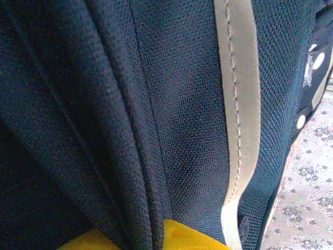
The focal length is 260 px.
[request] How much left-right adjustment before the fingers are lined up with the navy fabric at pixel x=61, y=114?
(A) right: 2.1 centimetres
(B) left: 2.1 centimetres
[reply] (B) left: 2.1 centimetres
